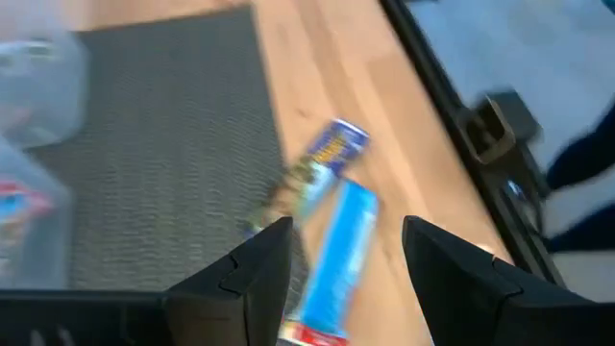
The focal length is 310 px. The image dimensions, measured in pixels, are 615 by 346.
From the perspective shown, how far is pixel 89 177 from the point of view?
0.273 m

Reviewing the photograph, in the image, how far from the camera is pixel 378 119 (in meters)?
0.309

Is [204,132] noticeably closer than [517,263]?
No

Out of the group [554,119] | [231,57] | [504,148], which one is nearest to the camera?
[504,148]

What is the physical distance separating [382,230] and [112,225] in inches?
8.83

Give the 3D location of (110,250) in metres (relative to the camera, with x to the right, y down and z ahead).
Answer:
(-0.160, 0.059, 0.247)

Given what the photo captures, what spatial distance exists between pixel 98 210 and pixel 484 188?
33.6 cm

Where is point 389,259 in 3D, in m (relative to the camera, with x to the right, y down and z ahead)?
(0.064, 0.067, 0.251)

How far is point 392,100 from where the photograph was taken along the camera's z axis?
320 mm

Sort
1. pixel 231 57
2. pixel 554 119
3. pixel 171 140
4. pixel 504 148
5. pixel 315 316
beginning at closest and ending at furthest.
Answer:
pixel 315 316
pixel 504 148
pixel 171 140
pixel 231 57
pixel 554 119

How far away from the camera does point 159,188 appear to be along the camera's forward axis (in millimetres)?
271

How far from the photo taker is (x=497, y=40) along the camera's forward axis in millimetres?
1273

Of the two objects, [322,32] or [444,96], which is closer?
[444,96]

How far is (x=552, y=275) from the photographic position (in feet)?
0.800

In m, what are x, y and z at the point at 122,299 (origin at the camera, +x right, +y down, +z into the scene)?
(-0.021, 0.014, 0.035)

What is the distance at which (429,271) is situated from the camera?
81mm

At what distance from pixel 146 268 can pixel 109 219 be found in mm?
56

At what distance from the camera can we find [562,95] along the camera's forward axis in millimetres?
1157

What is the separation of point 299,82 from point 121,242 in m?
0.221

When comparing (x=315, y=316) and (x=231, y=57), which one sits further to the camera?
(x=231, y=57)

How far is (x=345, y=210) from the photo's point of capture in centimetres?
24.6

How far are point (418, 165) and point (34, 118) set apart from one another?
0.358m

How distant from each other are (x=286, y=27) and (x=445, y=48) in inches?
43.85
